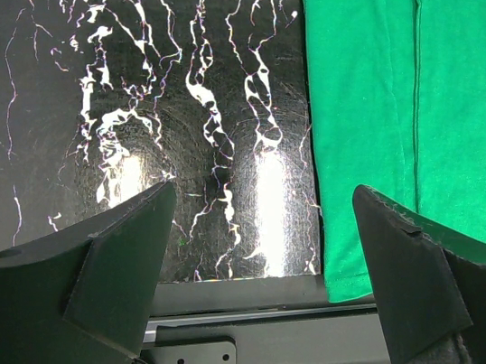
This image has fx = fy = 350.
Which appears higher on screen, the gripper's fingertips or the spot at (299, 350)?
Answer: the gripper's fingertips
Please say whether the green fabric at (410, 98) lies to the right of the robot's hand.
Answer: yes
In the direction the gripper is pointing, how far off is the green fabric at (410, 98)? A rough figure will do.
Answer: 20 cm
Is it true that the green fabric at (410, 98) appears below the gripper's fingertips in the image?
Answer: no
